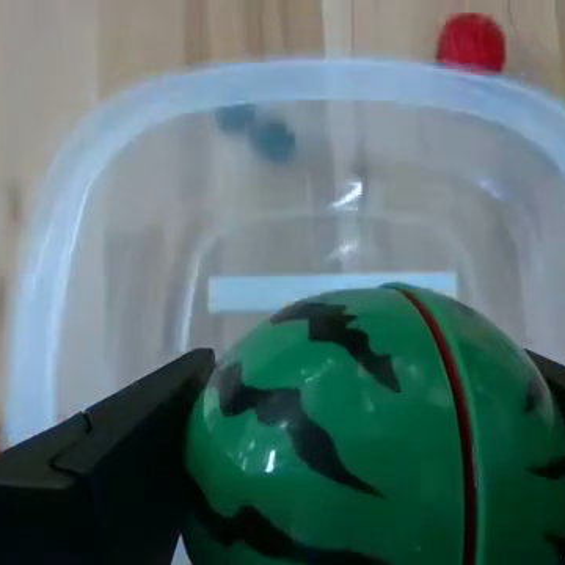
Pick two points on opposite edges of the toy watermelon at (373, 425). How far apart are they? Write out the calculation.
Actual size: about 5.5 cm
Edges: (189, 425), (562, 425)
Size in pixels = 562 - 189 = 373 px
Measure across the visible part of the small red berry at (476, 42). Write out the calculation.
Actual size: about 2.3 cm
Edges: (440, 35), (506, 48)
Size in pixels = sqrt((506 - 440)^2 + (48 - 35)^2) = 67 px
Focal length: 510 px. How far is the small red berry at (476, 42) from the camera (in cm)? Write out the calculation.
Depth = focal length * actual size / size in pixels = 510 * 2.3 / 67 = 17.5 cm
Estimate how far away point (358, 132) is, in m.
0.19
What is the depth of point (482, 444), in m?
0.06
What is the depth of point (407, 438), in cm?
6.3
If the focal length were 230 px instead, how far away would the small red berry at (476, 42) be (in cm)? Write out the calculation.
Depth = focal length * actual size / size in pixels = 230 * 2.3 / 67 = 7.9 cm
